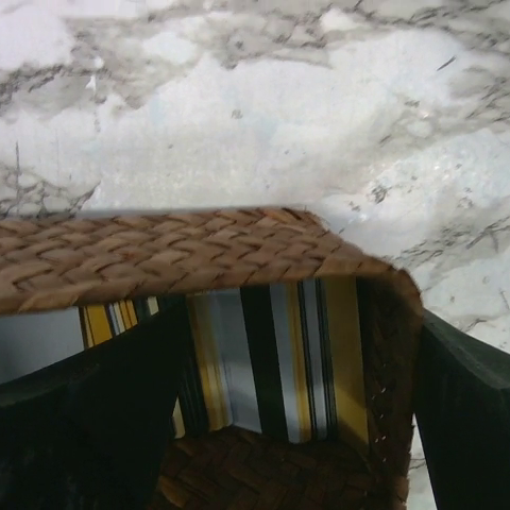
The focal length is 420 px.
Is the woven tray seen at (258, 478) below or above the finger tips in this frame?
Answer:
below
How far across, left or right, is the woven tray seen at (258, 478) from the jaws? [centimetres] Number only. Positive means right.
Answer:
-1.3
